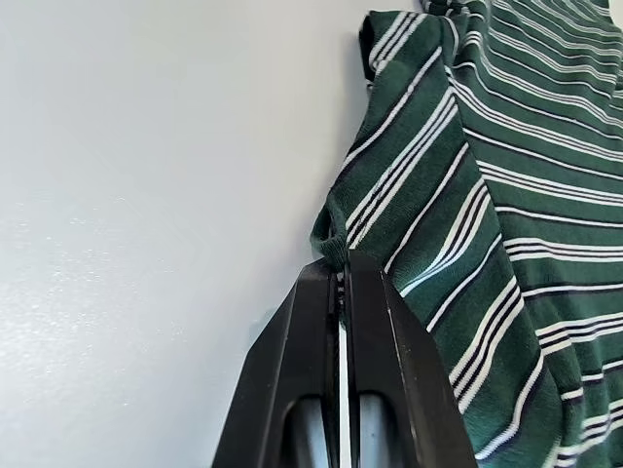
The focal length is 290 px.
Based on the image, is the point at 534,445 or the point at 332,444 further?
the point at 534,445

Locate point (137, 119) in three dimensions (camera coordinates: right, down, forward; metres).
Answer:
(-0.068, -0.049, 0.112)

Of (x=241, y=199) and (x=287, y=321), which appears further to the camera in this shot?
(x=241, y=199)

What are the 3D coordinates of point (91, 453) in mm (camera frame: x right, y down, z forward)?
(-67, 61, 87)

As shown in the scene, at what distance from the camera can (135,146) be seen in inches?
4.33

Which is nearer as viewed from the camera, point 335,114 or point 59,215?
point 59,215

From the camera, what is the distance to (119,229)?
10.2cm

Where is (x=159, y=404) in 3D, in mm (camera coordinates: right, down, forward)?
(-51, 50, 96)

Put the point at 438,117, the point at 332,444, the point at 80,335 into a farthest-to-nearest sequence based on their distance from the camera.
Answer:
the point at 438,117, the point at 80,335, the point at 332,444

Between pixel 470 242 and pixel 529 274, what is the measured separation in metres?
0.052

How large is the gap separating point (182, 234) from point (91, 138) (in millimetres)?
46

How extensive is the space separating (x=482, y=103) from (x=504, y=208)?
0.067 m

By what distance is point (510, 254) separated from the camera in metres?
0.151

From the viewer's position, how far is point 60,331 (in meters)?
0.091

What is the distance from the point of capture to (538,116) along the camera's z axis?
20.3 centimetres

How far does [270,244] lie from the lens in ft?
0.387

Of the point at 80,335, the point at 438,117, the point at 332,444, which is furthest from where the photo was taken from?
the point at 438,117

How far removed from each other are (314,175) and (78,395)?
4.53 inches

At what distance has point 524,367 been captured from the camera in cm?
12.1

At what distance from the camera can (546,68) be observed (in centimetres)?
22.5

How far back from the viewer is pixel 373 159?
12.6cm

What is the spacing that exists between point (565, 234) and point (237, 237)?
7.71 inches
